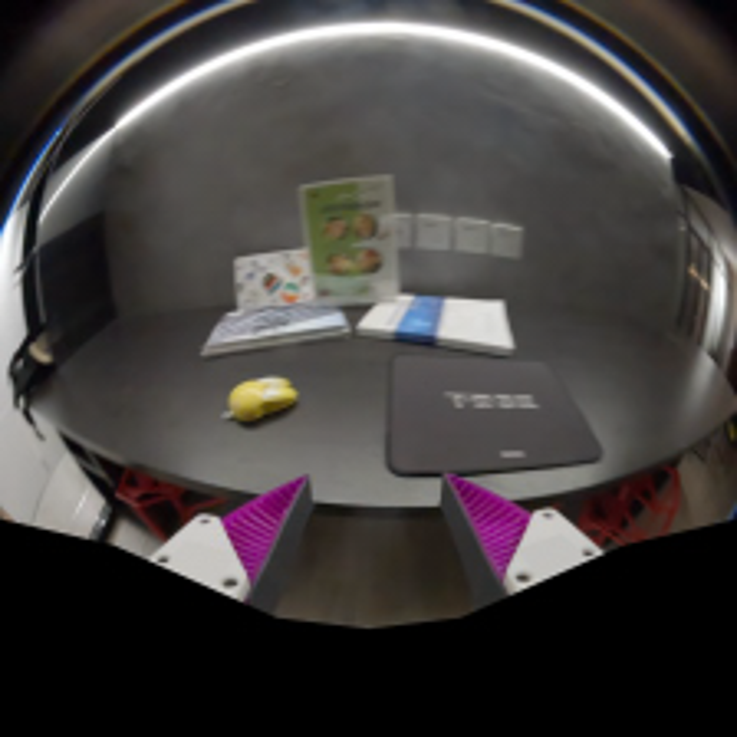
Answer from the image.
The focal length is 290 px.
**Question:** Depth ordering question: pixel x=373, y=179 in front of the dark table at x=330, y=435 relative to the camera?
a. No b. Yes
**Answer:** a

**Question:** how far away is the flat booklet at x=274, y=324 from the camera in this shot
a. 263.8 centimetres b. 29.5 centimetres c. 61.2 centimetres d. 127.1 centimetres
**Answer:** c

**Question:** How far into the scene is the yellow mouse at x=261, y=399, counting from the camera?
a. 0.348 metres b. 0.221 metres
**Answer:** a

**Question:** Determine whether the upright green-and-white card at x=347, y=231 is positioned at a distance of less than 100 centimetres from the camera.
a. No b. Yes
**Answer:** b

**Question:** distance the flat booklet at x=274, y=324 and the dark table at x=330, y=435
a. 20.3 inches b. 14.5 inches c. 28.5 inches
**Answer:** b

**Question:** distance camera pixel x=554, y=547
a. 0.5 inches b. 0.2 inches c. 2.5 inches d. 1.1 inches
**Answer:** c

